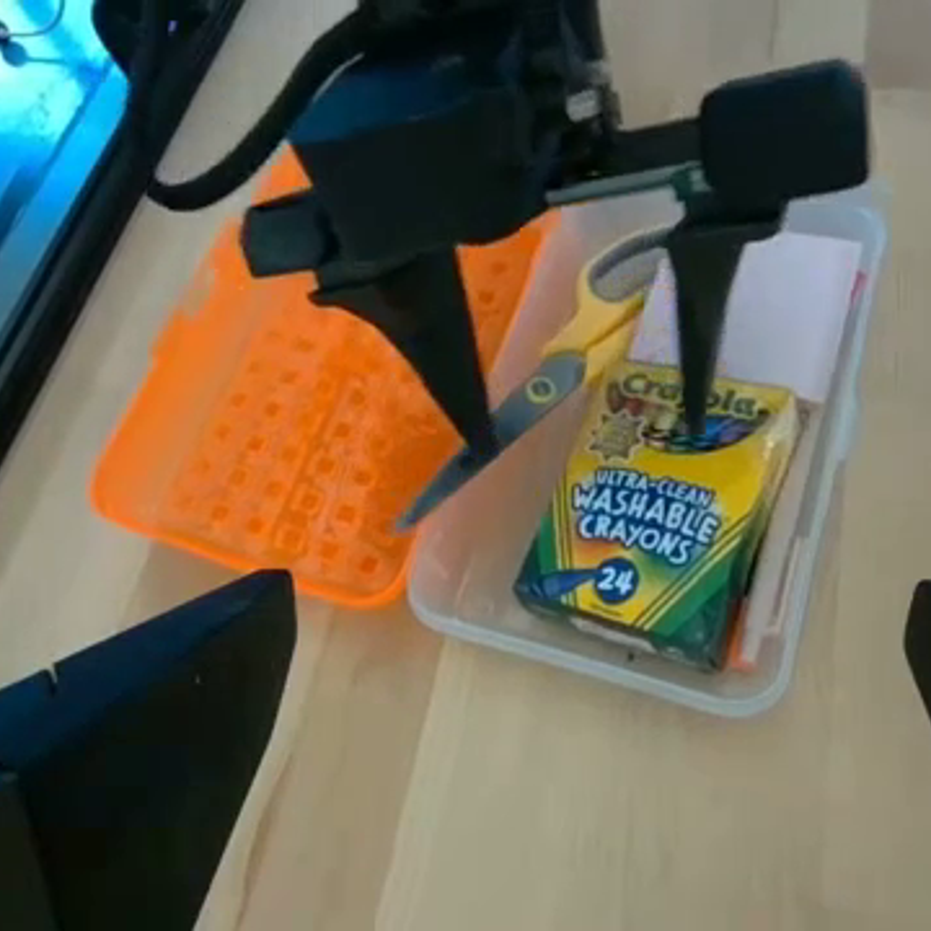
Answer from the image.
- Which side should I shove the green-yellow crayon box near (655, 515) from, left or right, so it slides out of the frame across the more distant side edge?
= right
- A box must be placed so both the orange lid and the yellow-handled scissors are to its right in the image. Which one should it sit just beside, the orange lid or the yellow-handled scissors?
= the orange lid
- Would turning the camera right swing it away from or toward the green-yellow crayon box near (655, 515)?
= toward
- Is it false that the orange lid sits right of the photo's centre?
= yes
